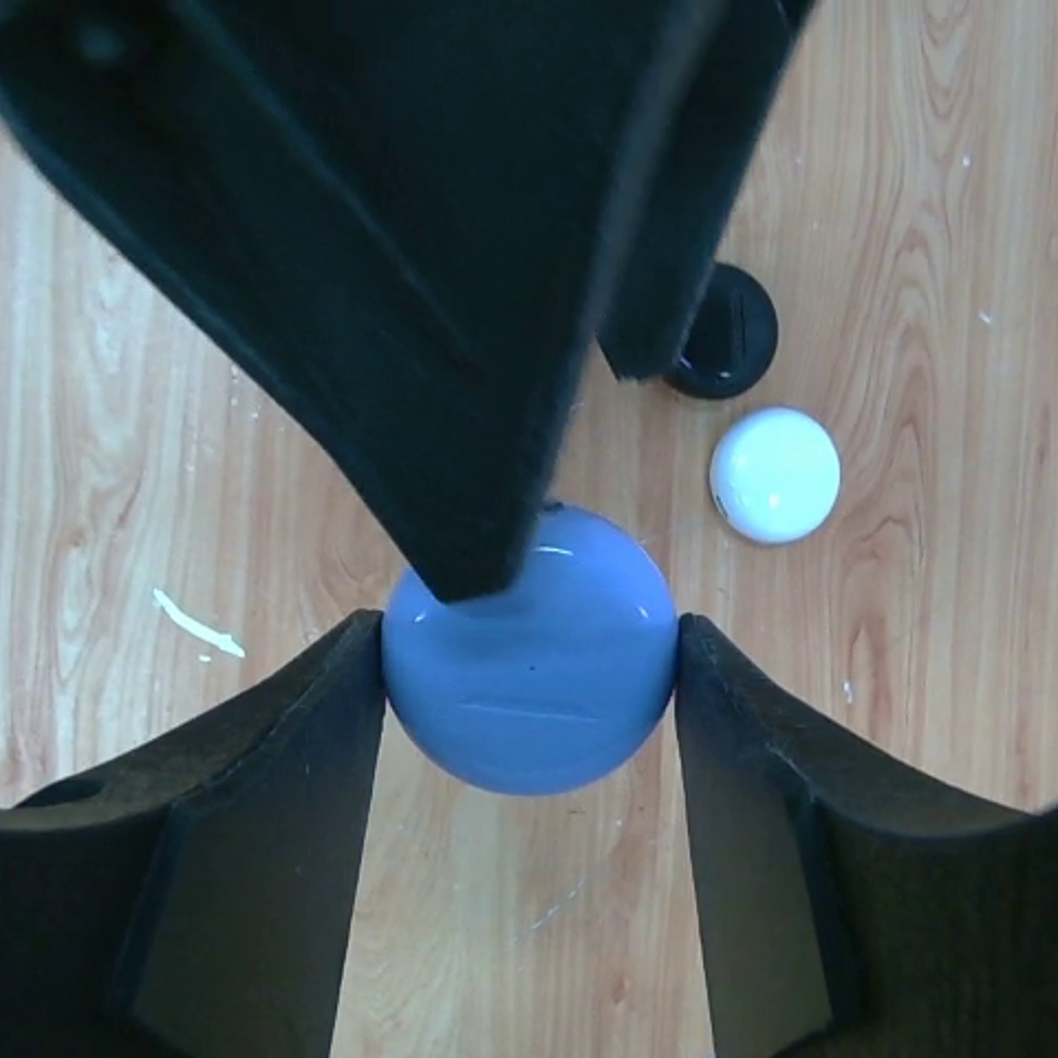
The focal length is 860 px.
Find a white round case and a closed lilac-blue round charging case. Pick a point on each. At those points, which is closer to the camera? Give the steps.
White round case: pixel (774, 474), depth ~ 30.7 cm
Closed lilac-blue round charging case: pixel (532, 662), depth ~ 13.1 cm
Comparison: 13.1 < 30.7
Closer: closed lilac-blue round charging case
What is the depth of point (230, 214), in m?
0.080
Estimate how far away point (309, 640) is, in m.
0.284
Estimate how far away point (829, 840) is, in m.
0.063
